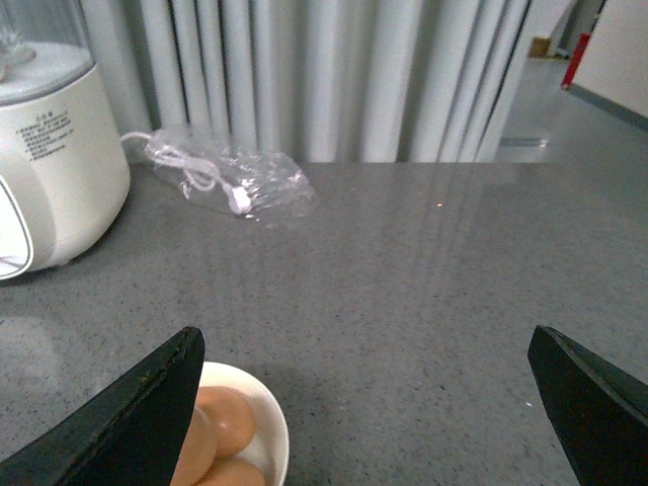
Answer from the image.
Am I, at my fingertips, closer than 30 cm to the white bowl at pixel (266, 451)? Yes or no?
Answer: Yes.
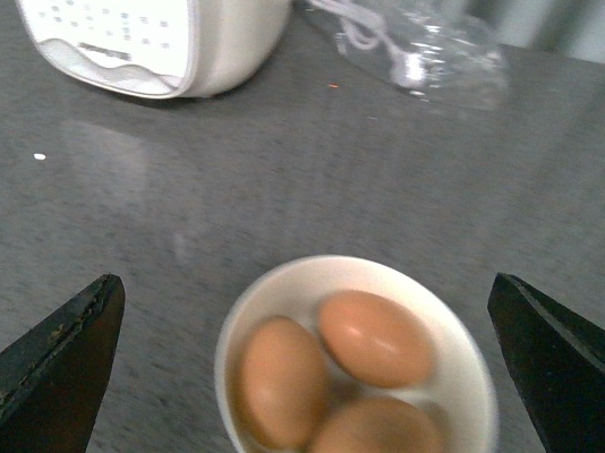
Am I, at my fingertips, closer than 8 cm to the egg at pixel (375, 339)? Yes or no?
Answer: No.
